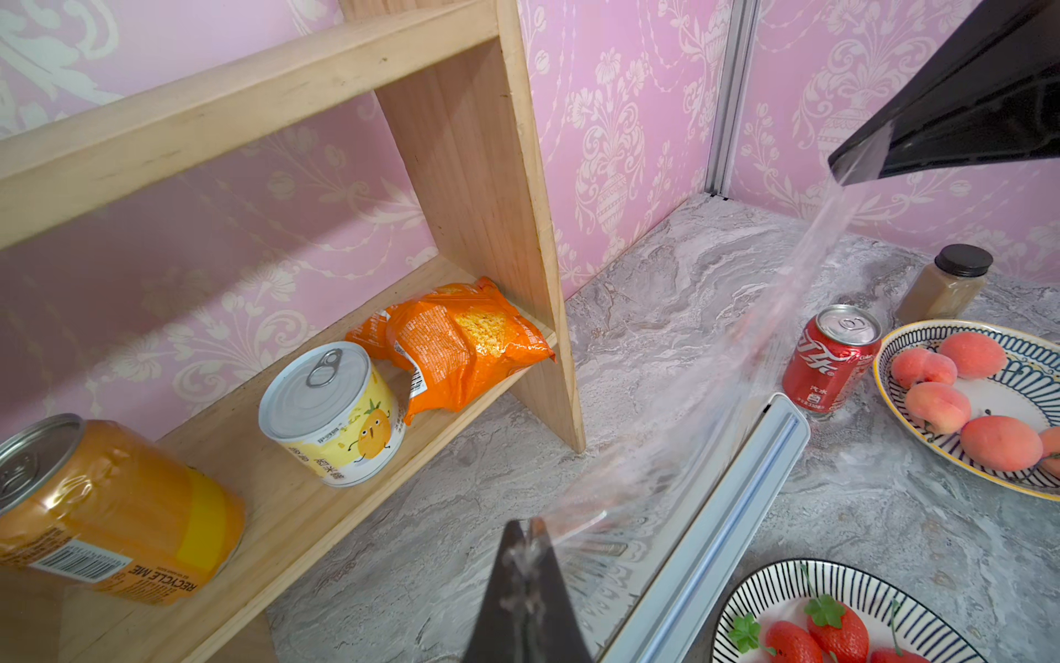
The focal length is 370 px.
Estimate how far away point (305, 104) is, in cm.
14.5
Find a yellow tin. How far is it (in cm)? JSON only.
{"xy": [330, 413], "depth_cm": 23.3}
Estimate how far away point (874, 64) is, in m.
0.567
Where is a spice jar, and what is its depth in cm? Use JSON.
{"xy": [946, 283], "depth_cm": 43.6}
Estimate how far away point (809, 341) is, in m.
0.402
